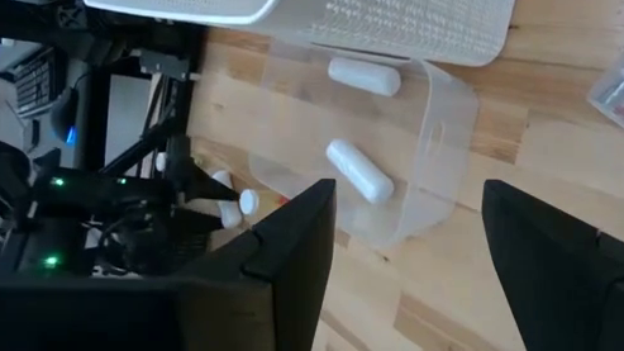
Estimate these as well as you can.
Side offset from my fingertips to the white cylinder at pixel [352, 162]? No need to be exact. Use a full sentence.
To be in line with the white cylinder at pixel [352, 162], the fingertips should slide 0.03 metres to the left.
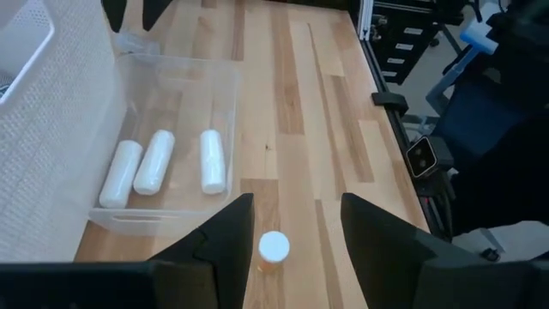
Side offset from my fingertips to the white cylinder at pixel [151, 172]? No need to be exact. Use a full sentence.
To be in line with the white cylinder at pixel [151, 172], the fingertips should slide 0.15 metres to the left.
